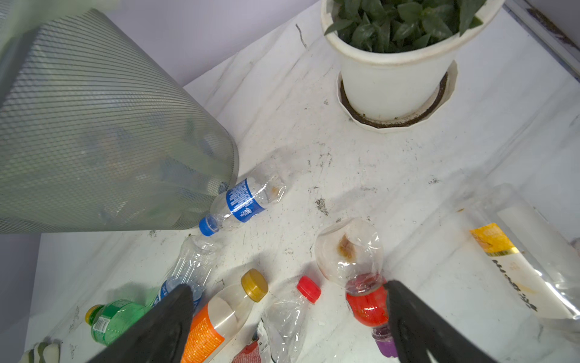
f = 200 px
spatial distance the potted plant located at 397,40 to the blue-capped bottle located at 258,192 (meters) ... 0.231
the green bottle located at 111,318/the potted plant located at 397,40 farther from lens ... green bottle
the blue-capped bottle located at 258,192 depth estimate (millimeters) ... 299
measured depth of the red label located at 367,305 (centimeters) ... 22.3
